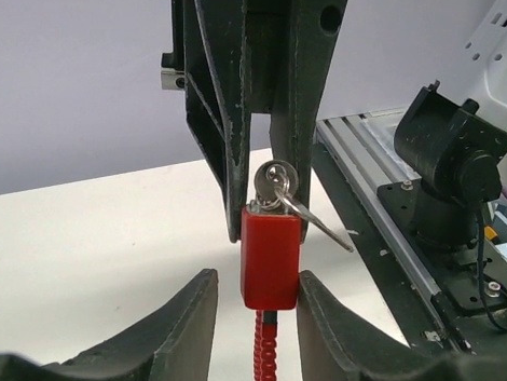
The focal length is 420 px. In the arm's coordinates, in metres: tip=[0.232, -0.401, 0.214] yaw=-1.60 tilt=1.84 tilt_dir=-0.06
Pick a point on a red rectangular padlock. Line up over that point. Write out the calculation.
Red rectangular padlock: pixel (270, 235)
Spot straight below the gripper: (253, 277)
Offset right in the image ≈ 0.008 m
Offset up in the image ≈ -0.007 m (measured in the arm's xy plane; from this camera angle, the point appears above the landing spot)
Image right, in the arm's axes = (cos(yaw), sin(yaw)) = (cos(-1.60), sin(-1.60)) = (-0.029, -1.000)
Image up, in the arm's axes = (-sin(yaw), cos(yaw)) = (1.000, -0.029)
Move = offset right * image right + offset up * image up = 0.008 * (-0.029, -1.000) + (-0.007) * (1.000, -0.029) = (-0.007, -0.008) m
Target = tip + move = (0.232, -0.401) + (-0.007, -0.008) = (0.225, -0.409) m
Distance to move = sqrt((-0.007)^2 + (-0.008)^2) = 0.011 m
Lined up to begin with (within 0.02 m)? 0.011 < 0.02, so yes
